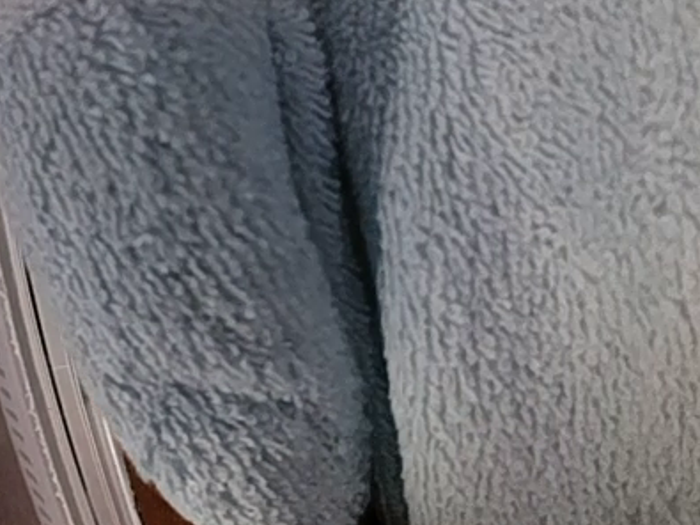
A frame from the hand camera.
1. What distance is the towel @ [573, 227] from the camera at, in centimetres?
~6.1 centimetres.
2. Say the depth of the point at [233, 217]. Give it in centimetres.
~6.2 centimetres.
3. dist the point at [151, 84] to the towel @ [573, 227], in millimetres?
~46 millimetres.
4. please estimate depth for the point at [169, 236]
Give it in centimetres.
~6.0 centimetres.
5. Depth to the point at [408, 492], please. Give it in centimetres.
~7.6 centimetres.
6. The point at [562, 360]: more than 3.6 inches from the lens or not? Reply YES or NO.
NO.
